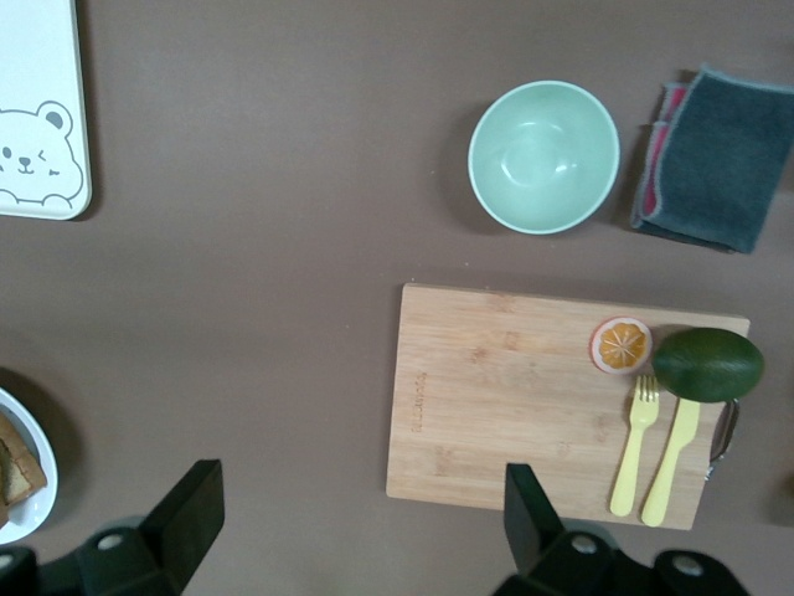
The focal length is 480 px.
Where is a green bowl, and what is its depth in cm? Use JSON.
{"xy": [544, 149], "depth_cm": 42.5}
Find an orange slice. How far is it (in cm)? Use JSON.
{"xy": [622, 344], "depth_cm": 45.7}
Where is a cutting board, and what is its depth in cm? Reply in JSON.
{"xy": [500, 385], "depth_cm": 48.2}
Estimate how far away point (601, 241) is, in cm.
45.4
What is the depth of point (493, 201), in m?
0.420
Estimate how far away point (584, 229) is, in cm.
45.2
